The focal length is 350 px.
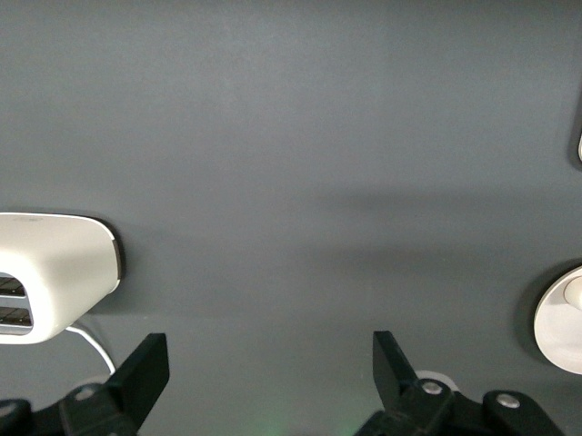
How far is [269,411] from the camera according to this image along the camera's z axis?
64.1 centimetres

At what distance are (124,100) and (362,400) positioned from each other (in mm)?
617

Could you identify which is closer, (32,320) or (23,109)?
(32,320)

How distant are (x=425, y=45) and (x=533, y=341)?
48.2 cm

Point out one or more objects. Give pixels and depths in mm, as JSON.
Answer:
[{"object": "white rounded appliance", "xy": [55, 273], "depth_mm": 420}]

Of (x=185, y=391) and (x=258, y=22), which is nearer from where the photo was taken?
(x=258, y=22)

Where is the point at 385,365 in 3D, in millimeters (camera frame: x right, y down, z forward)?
(34, 53, 129)

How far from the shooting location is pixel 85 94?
0.492 metres

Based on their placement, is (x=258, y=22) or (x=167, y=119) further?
(x=167, y=119)

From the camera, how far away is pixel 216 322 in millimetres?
591

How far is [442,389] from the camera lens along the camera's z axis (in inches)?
4.10

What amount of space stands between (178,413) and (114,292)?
0.267 meters

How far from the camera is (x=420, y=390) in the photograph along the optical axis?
0.105 meters

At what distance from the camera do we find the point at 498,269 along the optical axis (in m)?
0.527

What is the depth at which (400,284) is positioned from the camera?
0.546 meters

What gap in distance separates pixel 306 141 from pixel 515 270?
368mm

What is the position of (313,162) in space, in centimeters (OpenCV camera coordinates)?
(2.7, -8.4, 49.8)

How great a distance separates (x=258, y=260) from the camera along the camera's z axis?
55.1 centimetres
